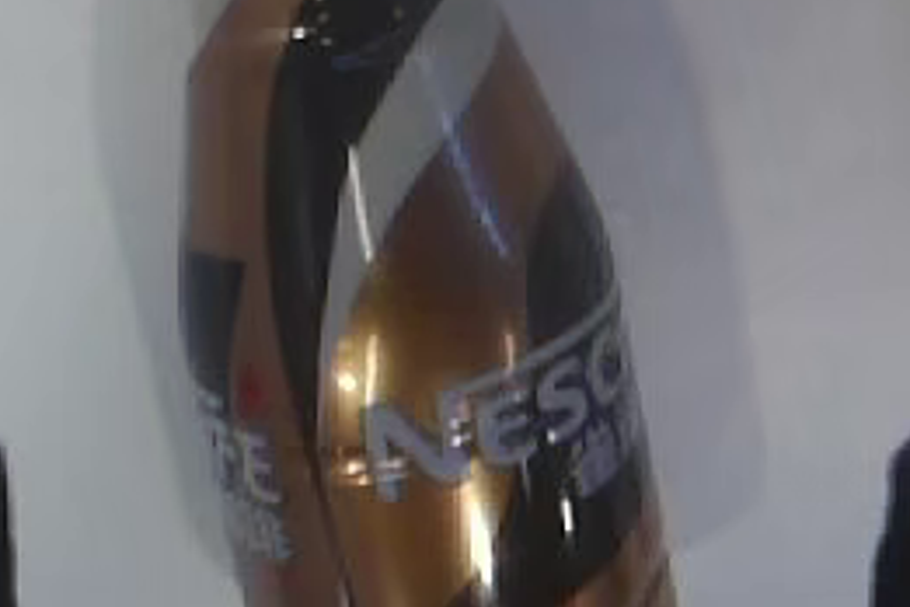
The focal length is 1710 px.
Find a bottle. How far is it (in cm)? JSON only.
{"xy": [402, 322], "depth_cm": 19.8}
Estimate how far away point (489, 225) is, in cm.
20.2
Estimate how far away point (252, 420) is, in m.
0.207
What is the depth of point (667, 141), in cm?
25.2
